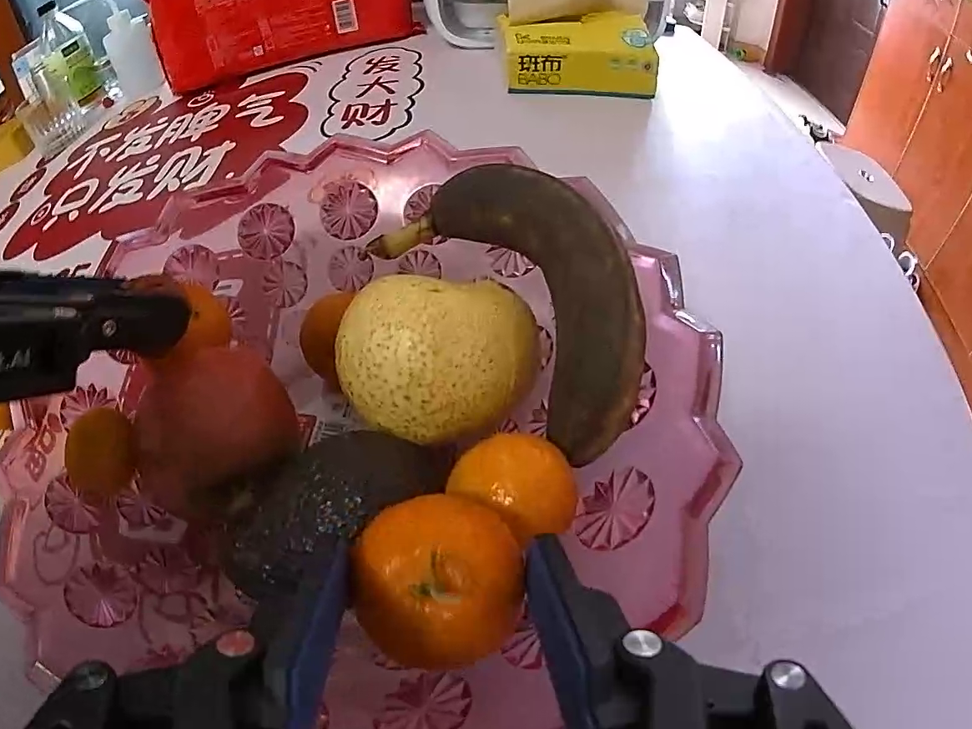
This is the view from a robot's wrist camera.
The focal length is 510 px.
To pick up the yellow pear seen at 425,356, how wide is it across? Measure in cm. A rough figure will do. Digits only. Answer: 7
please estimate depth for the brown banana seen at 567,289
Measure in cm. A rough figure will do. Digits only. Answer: 16
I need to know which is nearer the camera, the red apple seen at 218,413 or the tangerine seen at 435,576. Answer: tangerine
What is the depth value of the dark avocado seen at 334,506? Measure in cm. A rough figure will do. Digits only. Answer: 15
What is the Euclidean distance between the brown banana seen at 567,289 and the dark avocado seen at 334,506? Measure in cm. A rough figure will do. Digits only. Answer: 10
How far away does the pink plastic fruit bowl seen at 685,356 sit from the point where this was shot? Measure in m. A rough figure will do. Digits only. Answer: 0.15
